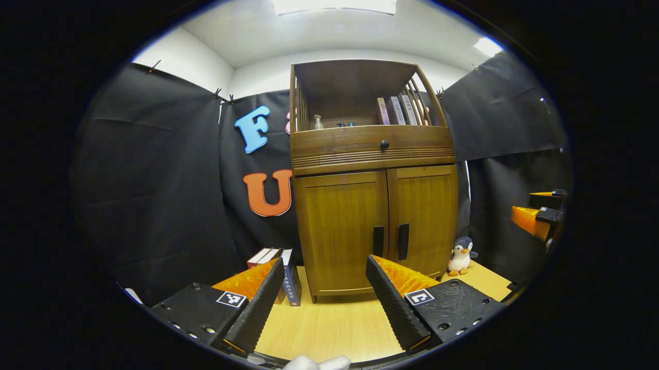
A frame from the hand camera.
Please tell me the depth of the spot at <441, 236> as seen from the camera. 43.7 centimetres
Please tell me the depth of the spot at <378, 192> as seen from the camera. 44.7 centimetres
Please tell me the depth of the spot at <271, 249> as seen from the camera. 58.6 centimetres
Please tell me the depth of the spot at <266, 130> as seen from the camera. 90.7 centimetres
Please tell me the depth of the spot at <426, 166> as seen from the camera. 44.2 centimetres
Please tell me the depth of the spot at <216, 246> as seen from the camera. 71.2 centimetres
